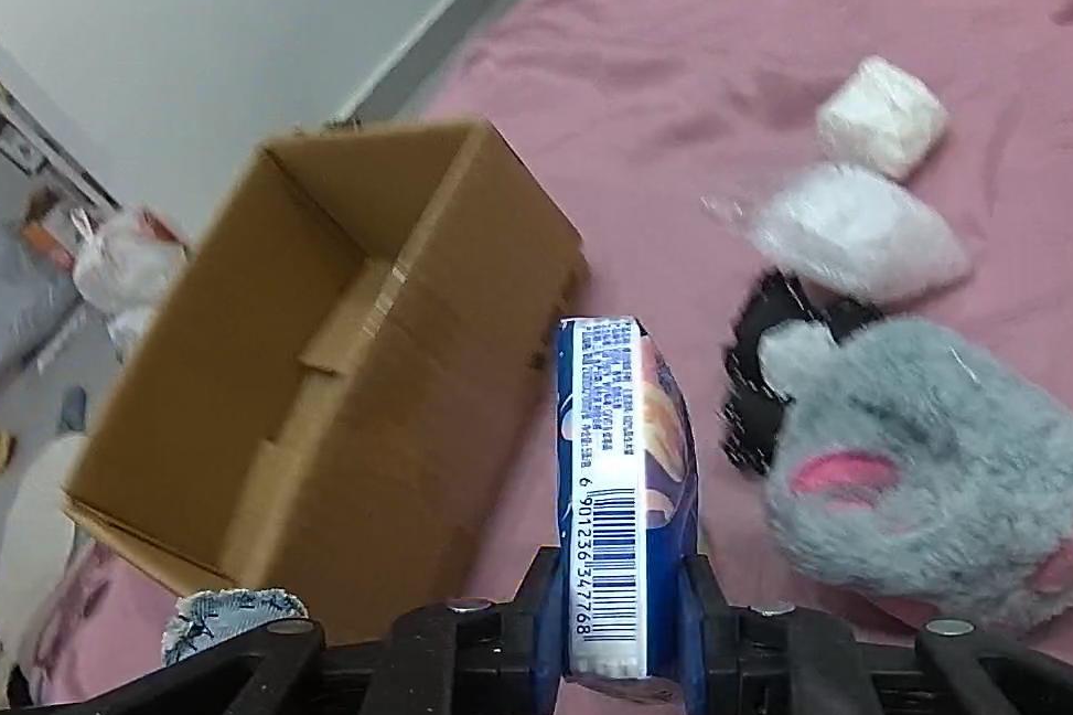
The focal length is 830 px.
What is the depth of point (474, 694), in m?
0.092
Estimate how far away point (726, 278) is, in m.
0.325
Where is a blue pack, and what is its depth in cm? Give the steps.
Location: (618, 494)
Edges: (557, 509), (697, 507)
Size in pixels = √((697 − 557)² + (509 − 507)²) = 140 px
Actual size ≈ 2.4 cm
Distance = focal length × actual size / size in pixels = 830 × 2.4 / 140 = 14.2 cm
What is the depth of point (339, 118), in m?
1.415
